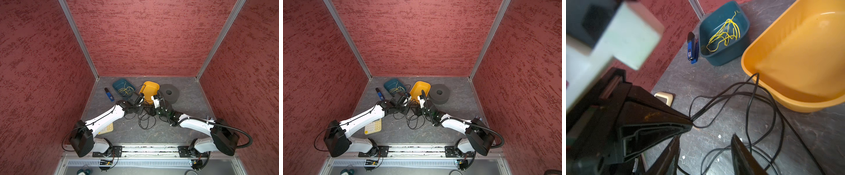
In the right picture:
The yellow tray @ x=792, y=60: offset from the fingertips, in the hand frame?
right 204 millimetres, up 33 millimetres and forward 158 millimetres
